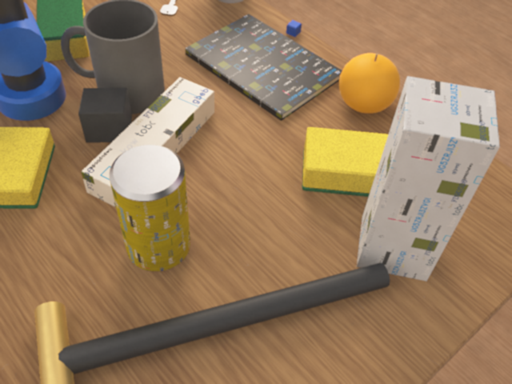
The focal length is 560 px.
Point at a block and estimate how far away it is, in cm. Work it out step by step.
Position in the image: (104, 114)
Opposite edges: (105, 88), (105, 142)
Size in pixels = 142 - 88 = 54 px
Real size ≈ 6.3 cm
Distance = focal length × real size / size in pixels = 560 × 6.3 / 54 = 65.3 cm
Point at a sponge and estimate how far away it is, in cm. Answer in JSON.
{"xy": [56, 24], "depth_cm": 76.1}
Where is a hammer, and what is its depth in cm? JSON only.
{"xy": [188, 326], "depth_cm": 50.5}
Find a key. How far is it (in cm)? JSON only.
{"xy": [170, 9], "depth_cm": 85.8}
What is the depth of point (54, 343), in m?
0.488
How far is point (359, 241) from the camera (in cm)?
60.1
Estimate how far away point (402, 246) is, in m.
0.539
